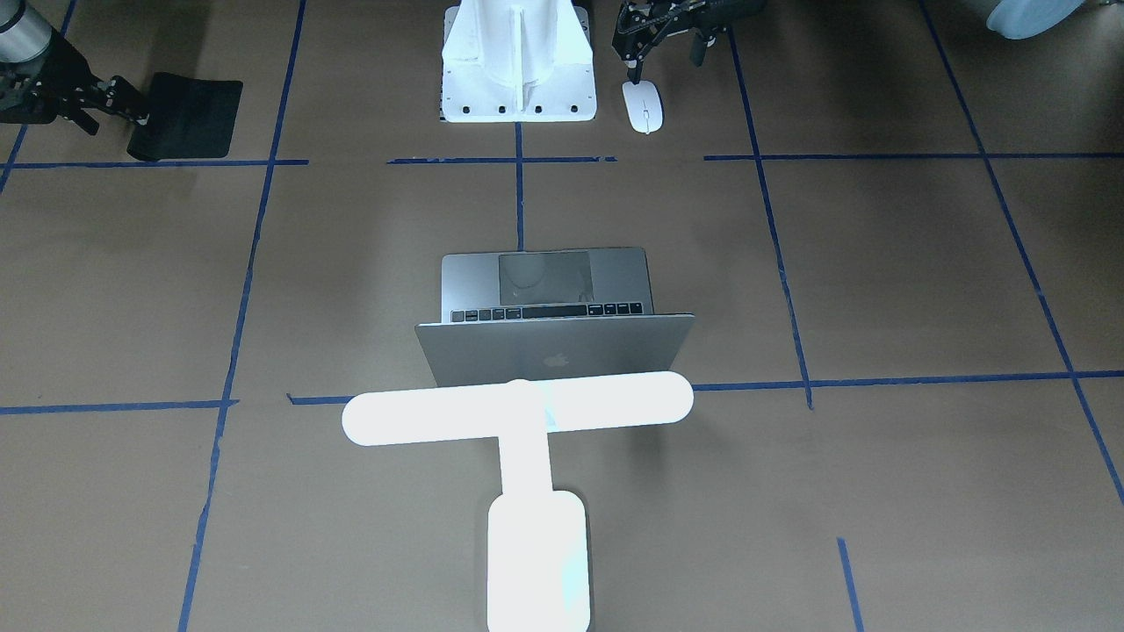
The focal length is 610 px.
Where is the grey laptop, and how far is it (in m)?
(518, 313), 0.873 m
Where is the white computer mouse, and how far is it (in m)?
(643, 100), 1.027 m
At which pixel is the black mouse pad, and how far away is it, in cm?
(181, 117), 100.2 cm
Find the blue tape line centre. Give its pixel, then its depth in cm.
(520, 197), 96.5 cm
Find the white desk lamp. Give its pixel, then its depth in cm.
(538, 564), 42.7 cm
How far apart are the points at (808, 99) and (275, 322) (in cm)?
95.7
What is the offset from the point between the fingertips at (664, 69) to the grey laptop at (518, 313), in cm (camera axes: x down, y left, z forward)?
31.1, 19.4, 9.7
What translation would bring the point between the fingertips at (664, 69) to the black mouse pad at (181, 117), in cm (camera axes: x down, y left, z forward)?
-1.5, 76.1, 22.5
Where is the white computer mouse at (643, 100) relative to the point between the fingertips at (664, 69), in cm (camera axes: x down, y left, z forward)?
-5.2, -0.6, 25.1
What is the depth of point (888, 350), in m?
0.888
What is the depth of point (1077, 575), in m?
0.771
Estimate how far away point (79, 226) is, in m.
0.914
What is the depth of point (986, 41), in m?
1.164
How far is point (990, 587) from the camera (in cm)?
75.6
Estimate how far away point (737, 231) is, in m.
0.962
